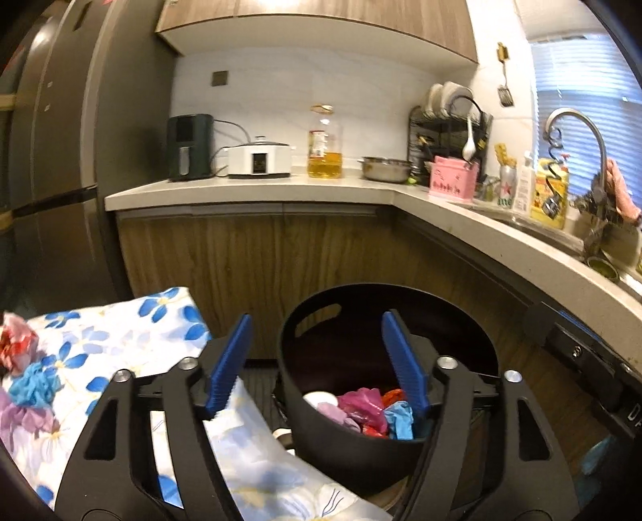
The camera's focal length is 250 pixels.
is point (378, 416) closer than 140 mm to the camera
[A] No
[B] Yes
[A] No
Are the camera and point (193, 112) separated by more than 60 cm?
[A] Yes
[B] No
[A] Yes
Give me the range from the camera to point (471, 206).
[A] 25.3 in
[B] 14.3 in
[A] 25.3 in
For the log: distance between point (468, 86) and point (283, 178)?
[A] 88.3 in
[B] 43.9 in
[B] 43.9 in
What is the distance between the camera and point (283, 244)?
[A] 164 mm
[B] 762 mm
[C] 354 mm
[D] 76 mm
[B] 762 mm
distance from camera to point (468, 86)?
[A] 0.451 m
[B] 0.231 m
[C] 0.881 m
[C] 0.881 m
